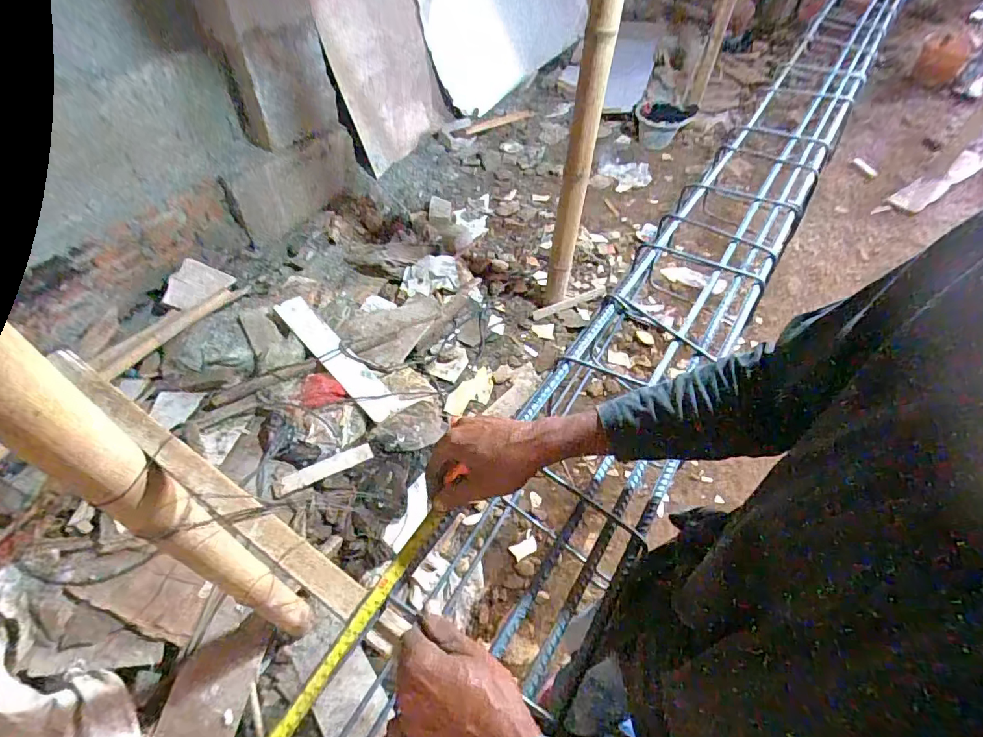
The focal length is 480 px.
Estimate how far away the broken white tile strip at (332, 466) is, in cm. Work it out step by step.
Opposite edges: (279, 488), (371, 449)
True size ≈ 28.0 cm
Size in the image = √((371 - 279)² + (488 - 449)²) = 100 px
Distance from the camera = focal length · true size / size in the image = 480 · 28.0 / 100 = 134.4 cm
